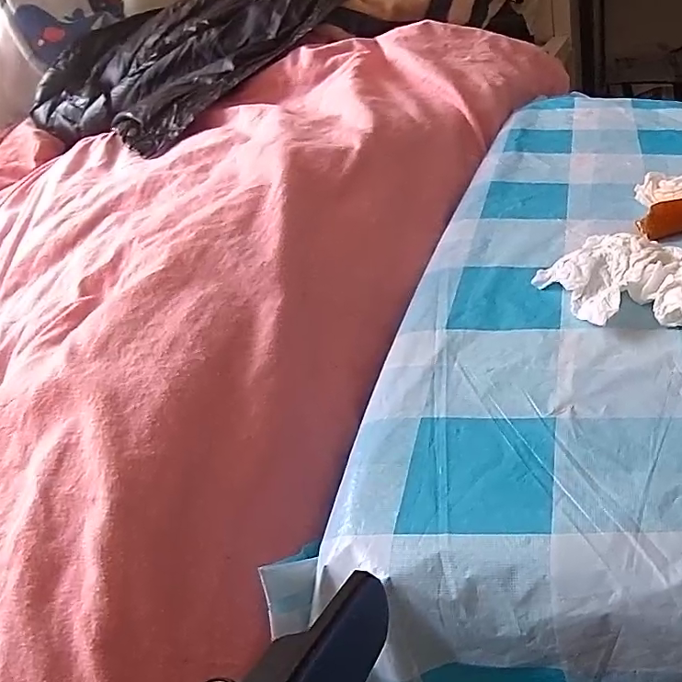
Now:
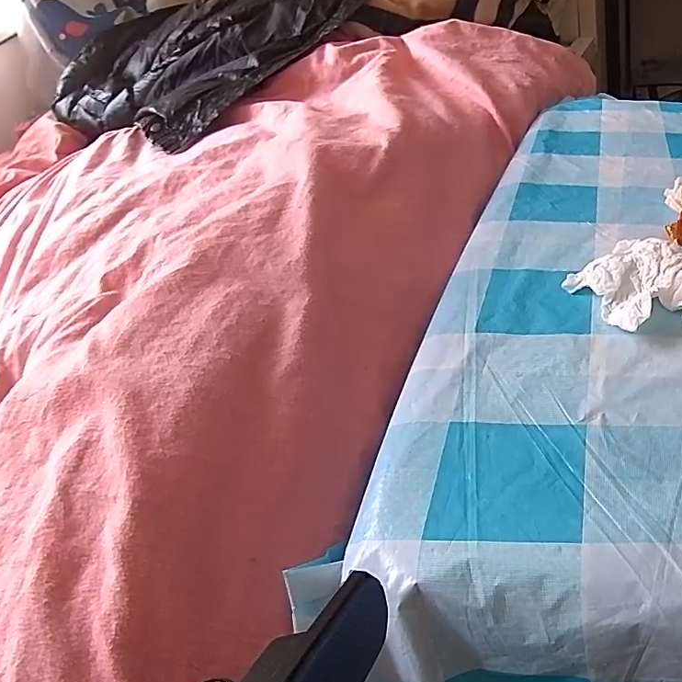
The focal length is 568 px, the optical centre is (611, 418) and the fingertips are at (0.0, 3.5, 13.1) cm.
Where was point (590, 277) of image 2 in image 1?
[560, 272]
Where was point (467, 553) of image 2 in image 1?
[438, 546]
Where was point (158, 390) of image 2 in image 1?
[134, 392]
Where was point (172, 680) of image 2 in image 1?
[150, 680]
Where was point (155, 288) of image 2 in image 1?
[131, 291]
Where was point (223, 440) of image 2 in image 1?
[198, 440]
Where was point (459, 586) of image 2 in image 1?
[430, 579]
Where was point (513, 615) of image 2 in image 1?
[484, 607]
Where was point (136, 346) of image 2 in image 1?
[113, 349]
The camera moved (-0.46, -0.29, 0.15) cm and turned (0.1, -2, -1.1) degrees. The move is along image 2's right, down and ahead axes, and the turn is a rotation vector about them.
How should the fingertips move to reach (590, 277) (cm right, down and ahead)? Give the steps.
Match in image 1: (560, 272)
Lens distortion: small
Without the rotation = (560, 272) rotated by (-0.1, 2, 1.1) degrees = (583, 273)
Shift in x = 583 − 590 = -7 px, too small to triangulate
Depth by eye ≈ 27.9 cm
Right of the camera ≈ -1.0 cm
Down from the camera ≈ -7.1 cm
From the fingertips = (right, down, depth) − fingertips = (-1.0, -7.1, 27.9) − (0.0, 3.5, 13.1) = (-1.0, -10.6, 14.8) cm
Between the fingers? no
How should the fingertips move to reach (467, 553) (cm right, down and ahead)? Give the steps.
Match in image 1: (438, 546)
Lens distortion: too large to triangulate
Depth by eye ≈ 18.0 cm
Right of the camera ≈ -4.8 cm
Down from the camera ≈ 4.5 cm
From the fingertips = (right, down, depth) − fingertips = (-4.8, 4.5, 18.0) − (0.0, 3.5, 13.1) = (-4.8, 1.0, 4.9) cm
Between the fingers? no
